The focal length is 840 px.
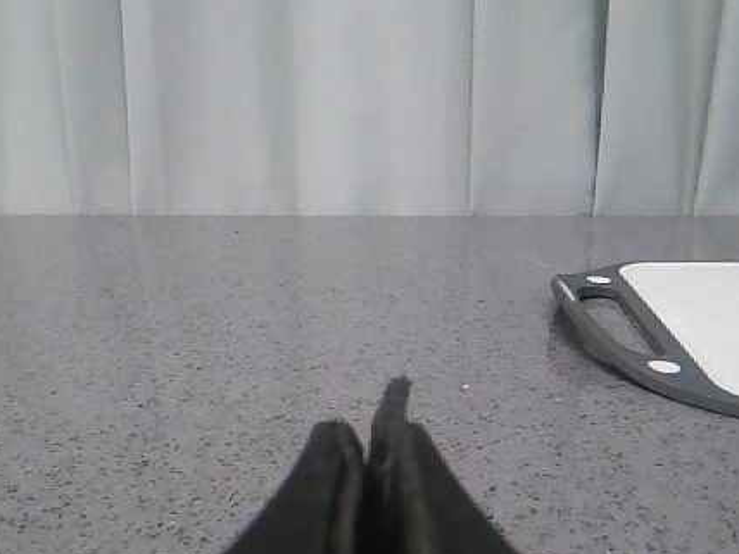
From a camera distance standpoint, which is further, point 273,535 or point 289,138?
point 289,138

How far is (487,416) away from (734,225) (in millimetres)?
454

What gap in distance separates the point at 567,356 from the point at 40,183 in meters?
0.54

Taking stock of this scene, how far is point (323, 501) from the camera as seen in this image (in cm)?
9.5

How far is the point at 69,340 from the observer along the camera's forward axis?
0.48m

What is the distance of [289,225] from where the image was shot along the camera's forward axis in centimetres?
75.0

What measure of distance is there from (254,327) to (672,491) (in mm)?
261

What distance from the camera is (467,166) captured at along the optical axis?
2.524ft

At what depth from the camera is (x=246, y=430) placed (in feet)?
1.23

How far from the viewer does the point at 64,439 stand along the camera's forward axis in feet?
1.21

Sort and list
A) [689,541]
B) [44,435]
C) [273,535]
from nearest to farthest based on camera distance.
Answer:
[273,535] < [689,541] < [44,435]

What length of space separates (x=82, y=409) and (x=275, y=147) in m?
0.42

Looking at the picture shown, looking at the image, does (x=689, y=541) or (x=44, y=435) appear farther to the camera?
(x=44, y=435)

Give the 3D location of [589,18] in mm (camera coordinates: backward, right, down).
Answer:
(-729, 188, -221)

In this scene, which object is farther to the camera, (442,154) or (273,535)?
(442,154)

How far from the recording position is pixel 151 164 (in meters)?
0.78

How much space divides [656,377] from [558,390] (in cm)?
4.7

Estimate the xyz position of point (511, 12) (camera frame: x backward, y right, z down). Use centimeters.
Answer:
(-72.4, 12.1, -22.4)

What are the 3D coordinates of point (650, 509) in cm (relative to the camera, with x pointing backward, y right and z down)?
(-31.2, 10.3, 8.6)

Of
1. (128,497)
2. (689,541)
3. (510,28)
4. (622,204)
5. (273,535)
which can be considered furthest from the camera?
(622,204)

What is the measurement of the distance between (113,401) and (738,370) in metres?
0.31

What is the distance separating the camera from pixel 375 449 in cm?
12.2

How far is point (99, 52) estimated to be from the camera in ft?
2.44
